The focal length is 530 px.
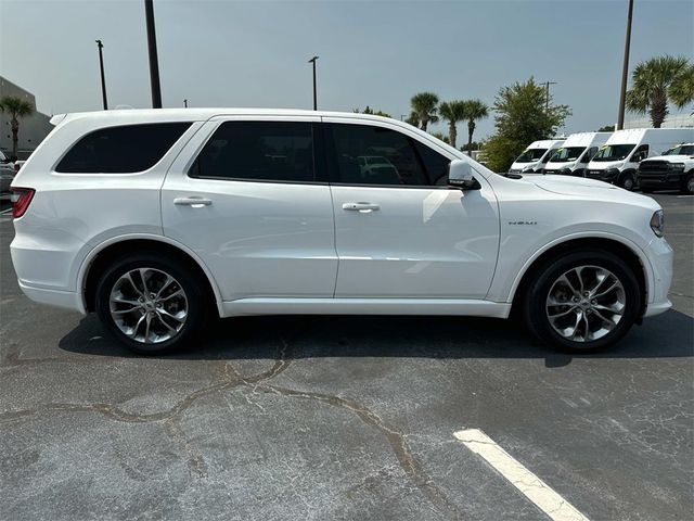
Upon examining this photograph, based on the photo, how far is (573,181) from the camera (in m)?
4.56

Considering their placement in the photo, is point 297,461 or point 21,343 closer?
point 297,461

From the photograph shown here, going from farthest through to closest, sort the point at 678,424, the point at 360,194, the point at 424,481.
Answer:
1. the point at 360,194
2. the point at 678,424
3. the point at 424,481

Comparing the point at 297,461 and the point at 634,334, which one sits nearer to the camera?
the point at 297,461

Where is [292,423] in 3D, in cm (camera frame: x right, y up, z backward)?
(-32, -95, -306)

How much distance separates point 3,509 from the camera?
7.64 feet

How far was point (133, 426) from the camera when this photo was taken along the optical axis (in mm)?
3031

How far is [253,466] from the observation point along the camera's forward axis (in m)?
2.66

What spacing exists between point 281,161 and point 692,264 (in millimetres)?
6178

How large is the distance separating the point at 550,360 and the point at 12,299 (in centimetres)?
539

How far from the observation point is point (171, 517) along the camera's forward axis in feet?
7.50

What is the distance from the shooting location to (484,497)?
2406mm

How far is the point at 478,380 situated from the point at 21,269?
11.4ft

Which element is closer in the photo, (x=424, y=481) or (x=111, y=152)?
(x=424, y=481)

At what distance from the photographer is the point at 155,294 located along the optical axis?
396 cm

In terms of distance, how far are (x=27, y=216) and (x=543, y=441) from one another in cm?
379

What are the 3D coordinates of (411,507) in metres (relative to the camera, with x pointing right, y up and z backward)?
(0.29, -1.10, -2.34)

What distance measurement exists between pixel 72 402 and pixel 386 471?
2078 mm

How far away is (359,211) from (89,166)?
6.66ft

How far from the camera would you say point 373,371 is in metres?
3.76

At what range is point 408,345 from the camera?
424 cm

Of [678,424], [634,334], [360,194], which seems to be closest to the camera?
[678,424]

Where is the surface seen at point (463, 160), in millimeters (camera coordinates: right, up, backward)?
(837, 720, -3773)
